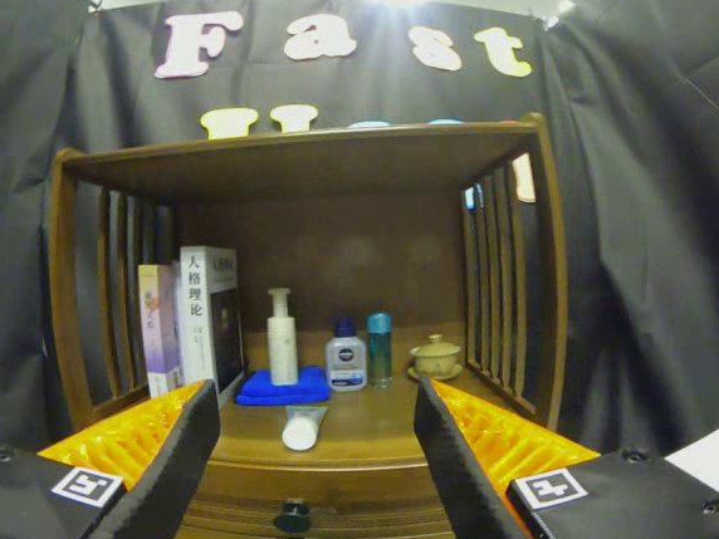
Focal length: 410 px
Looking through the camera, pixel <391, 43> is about 127.6 cm away.
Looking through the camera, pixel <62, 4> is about 92.2 cm away.
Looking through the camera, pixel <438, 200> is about 74.1 cm away.
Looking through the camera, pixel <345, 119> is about 118.6 cm away.
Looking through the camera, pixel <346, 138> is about 39.3 cm away.
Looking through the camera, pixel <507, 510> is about 7.2 cm away.
